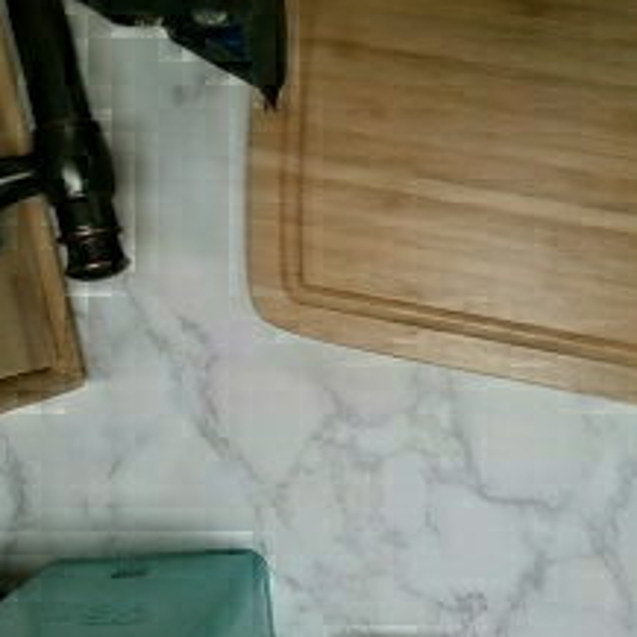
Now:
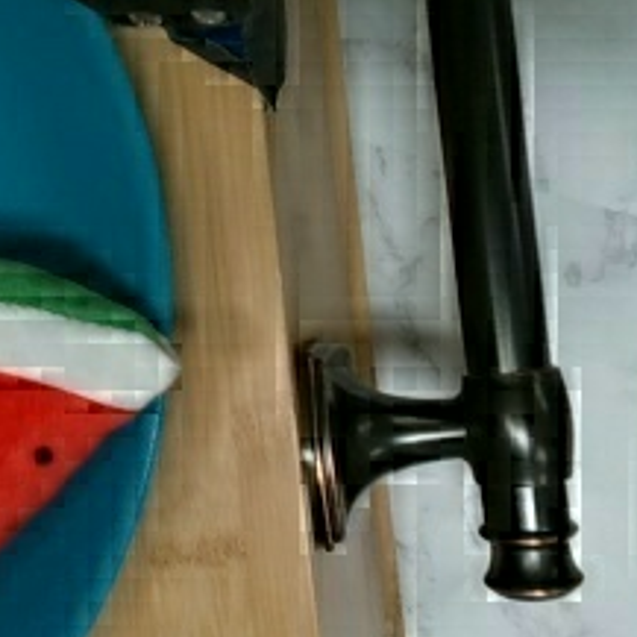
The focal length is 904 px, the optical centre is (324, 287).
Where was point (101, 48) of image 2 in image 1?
out of view
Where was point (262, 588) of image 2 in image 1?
out of view
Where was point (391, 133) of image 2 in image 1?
hidden
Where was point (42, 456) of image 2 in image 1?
out of view
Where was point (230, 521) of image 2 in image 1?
out of view
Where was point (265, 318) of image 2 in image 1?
out of view
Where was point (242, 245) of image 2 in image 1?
out of view
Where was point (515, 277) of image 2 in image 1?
[54, 60]
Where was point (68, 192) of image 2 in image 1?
out of view
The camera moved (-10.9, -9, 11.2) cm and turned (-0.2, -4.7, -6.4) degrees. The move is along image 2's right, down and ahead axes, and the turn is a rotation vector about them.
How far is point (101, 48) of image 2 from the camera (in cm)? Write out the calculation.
In image 1: out of view, so can't triangulate
Depth by eye ≈ 17.7 cm
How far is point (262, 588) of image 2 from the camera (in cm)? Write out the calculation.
In image 1: out of view, so can't triangulate
Depth by eye ≈ 19.5 cm
